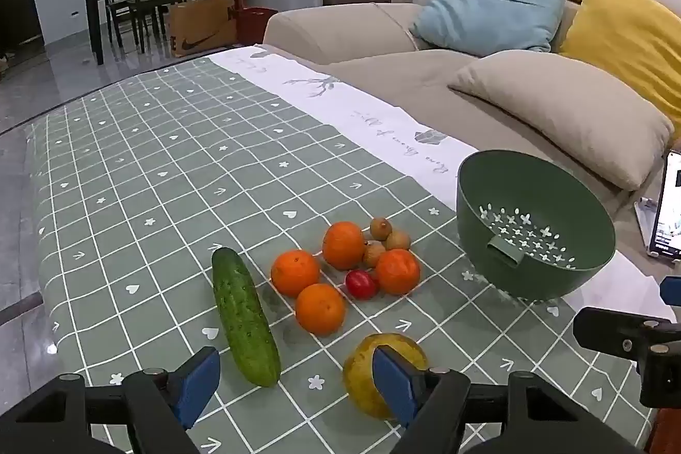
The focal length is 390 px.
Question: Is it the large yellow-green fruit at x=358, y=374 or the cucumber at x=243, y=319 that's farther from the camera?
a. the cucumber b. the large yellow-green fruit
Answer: a

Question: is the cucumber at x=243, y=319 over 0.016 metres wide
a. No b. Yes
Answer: b

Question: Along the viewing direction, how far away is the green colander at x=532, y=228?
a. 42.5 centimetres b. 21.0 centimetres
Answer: a

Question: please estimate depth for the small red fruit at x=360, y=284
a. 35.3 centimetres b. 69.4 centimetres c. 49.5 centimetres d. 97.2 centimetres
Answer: a

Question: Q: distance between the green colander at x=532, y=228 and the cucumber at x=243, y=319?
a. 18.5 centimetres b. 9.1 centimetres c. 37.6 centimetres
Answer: c

